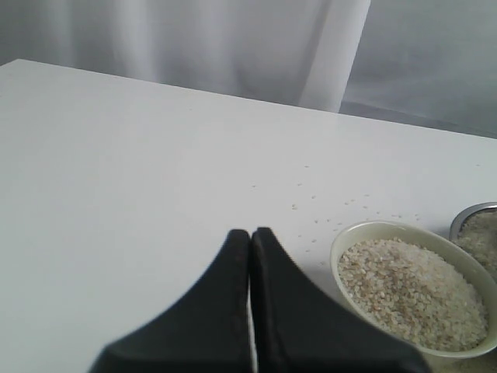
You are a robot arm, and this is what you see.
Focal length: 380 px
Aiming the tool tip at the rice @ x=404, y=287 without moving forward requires 12.1 cm right and 11.9 cm down.
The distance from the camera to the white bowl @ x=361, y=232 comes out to 33.7 cm.
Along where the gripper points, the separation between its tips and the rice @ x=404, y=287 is 14.7 cm.
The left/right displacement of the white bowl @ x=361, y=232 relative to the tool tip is 9.9 cm right.
